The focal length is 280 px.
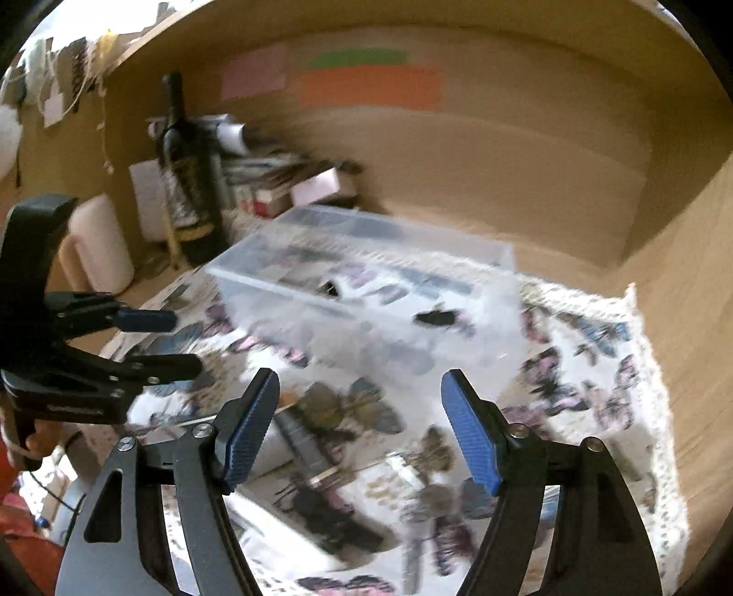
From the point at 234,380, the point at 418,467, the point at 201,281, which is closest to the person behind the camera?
the point at 418,467

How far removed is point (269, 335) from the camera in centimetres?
25.1

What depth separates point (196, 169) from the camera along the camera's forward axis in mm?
294

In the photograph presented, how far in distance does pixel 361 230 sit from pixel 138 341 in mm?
290

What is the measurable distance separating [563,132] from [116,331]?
0.62 metres

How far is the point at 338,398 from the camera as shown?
0.699 ft

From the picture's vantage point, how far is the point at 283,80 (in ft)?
1.09

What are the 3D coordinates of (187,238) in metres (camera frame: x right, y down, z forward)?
(-0.240, -0.093, 0.335)

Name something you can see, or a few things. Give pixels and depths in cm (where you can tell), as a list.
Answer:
- clear plastic box (366,293)
- dark wine bottle (188,174): 28.7 cm
- white container (98,247)
- butterfly-print cloth (595,394): 19.6 cm

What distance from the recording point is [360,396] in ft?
0.70

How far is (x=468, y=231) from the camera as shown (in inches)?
15.23

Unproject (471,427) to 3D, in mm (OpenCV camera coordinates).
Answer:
(37, 40, 82)

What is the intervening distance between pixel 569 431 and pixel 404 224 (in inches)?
10.44

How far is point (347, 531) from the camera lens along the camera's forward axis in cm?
12.9

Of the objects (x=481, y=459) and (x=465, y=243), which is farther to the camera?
(x=465, y=243)

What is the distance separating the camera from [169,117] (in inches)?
9.62

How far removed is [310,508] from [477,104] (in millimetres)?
444
